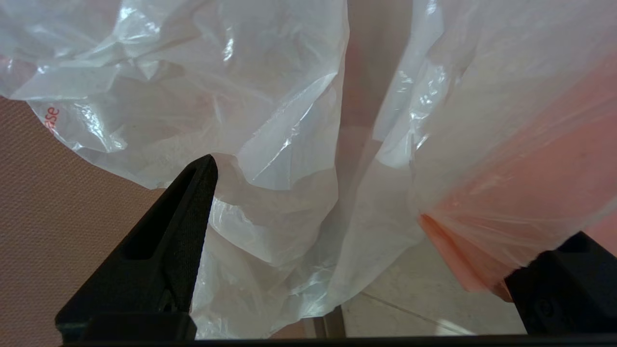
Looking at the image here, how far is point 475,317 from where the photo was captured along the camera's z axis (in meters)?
0.222

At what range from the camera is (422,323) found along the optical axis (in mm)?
255

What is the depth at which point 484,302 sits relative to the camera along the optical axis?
214mm

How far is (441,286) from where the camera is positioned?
0.230 metres

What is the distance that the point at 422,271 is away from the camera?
237 mm
